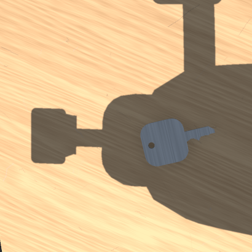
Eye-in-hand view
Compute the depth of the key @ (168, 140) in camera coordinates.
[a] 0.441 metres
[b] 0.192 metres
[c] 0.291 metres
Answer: b
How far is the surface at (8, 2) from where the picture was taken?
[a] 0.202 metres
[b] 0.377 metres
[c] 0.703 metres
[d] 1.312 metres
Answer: a
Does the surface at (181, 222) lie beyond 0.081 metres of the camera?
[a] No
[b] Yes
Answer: b
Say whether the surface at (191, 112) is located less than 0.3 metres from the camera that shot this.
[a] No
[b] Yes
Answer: b
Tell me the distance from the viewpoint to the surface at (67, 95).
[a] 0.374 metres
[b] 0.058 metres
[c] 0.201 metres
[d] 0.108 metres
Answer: c
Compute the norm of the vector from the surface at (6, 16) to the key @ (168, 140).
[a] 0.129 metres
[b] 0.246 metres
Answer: a
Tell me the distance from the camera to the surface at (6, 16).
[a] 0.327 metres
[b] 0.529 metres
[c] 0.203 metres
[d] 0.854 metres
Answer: c
